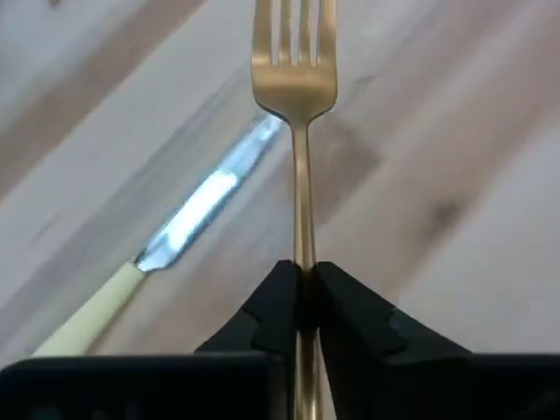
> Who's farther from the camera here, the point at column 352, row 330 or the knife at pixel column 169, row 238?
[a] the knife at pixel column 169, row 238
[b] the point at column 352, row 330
a
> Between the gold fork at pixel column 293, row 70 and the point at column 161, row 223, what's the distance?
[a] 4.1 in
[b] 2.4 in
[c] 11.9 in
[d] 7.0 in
a
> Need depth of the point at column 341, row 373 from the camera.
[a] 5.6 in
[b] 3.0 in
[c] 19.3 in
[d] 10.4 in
b
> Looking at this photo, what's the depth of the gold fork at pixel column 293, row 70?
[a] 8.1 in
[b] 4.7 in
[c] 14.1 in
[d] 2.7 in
b
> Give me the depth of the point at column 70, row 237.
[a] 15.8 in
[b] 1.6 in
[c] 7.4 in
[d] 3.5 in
c
